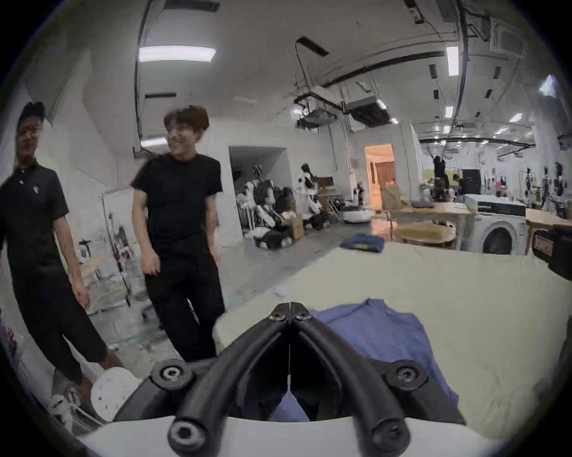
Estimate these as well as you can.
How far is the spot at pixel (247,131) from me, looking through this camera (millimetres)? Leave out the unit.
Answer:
3953
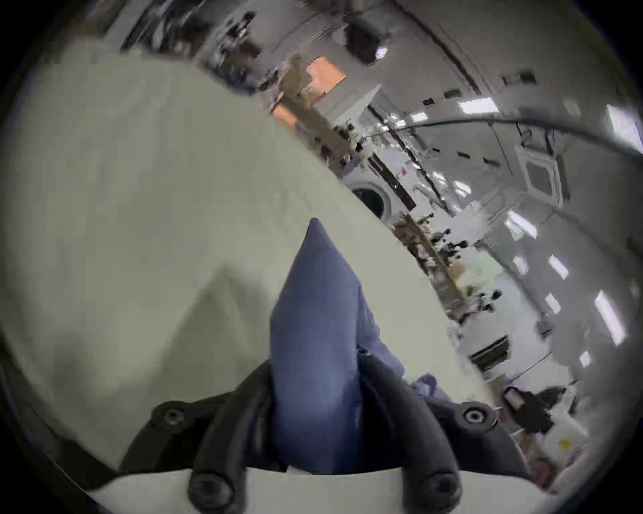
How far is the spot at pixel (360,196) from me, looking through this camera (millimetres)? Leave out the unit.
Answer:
1471
